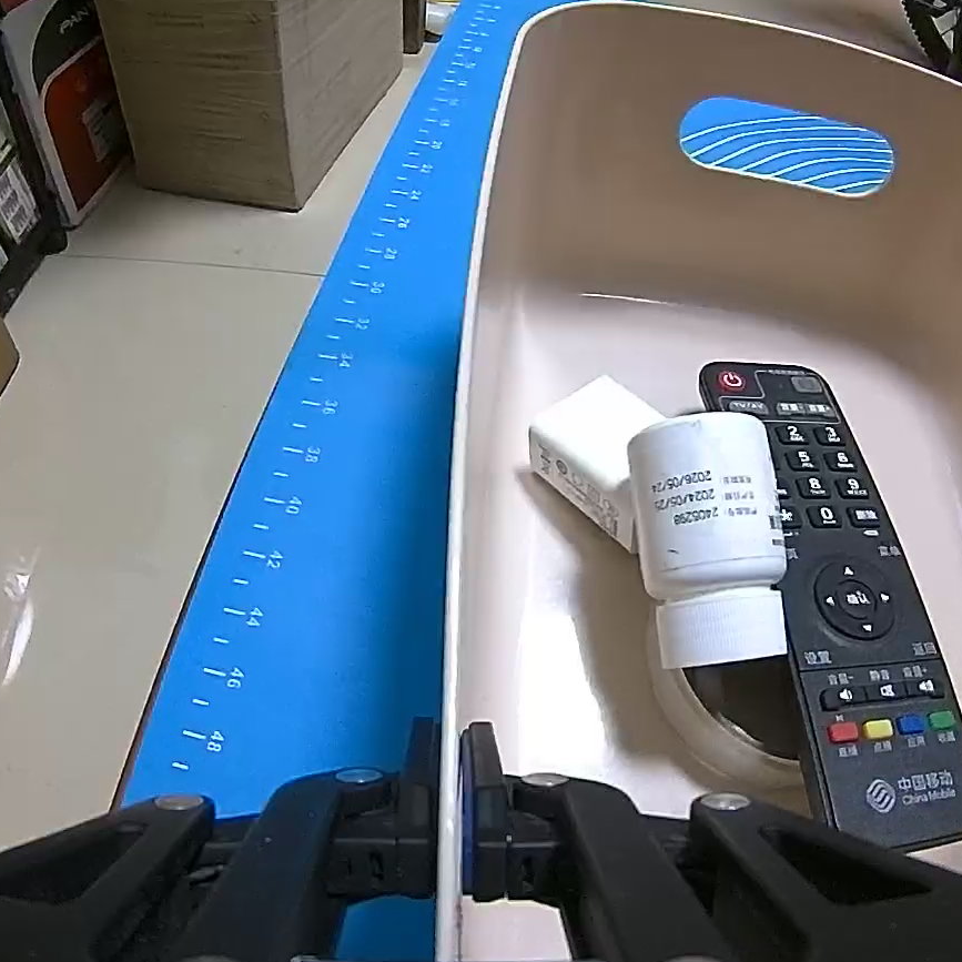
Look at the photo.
Q: Suppose the image is cut down the middle and the two halves trade places. Would the black remote control then sit in the right-hand half?
A: no
Q: To drop the black remote control out of the shot soonest, which way should the camera pan, right or left?
A: left
